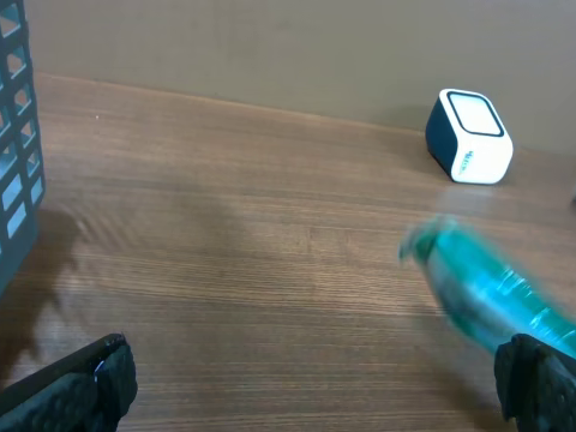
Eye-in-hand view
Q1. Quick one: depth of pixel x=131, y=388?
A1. Somewhere near 10.0 cm.

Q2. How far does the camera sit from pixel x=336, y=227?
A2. Around 39.6 cm.

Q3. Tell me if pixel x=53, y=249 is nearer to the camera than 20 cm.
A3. No.

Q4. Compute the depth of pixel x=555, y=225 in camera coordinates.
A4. 46.9 cm from the camera.

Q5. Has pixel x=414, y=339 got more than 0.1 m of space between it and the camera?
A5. Yes.

